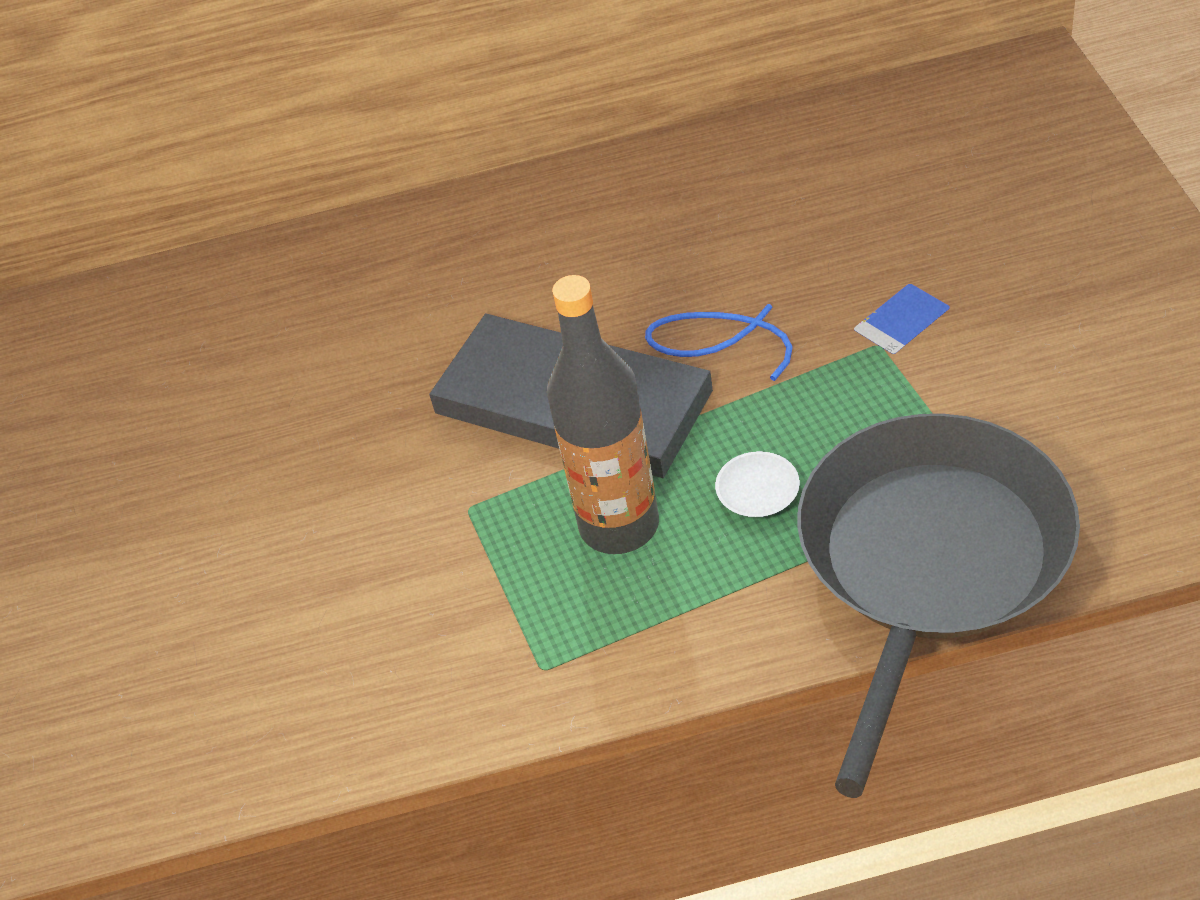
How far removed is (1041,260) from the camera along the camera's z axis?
1.67 m

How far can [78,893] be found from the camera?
1362 mm

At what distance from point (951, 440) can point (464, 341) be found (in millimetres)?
517

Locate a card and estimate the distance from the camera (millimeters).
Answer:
(901, 318), 1639 millimeters

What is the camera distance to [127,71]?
1.69m

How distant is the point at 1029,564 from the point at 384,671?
573mm

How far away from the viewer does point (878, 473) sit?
1506mm

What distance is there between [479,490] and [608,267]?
1.048 ft

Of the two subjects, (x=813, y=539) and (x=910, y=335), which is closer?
(x=813, y=539)

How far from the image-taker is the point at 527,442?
159.9 cm

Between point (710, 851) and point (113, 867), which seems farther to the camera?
point (710, 851)

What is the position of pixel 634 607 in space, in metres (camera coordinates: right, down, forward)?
(0.031, 0.140, 1.453)

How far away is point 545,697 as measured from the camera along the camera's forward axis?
1.41m

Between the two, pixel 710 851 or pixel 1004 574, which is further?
pixel 710 851

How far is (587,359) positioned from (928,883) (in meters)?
0.50

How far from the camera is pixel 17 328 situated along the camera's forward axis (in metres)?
1.81

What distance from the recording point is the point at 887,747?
2005 mm

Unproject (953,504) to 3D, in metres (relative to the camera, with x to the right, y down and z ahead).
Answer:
(0.319, 0.049, 1.475)
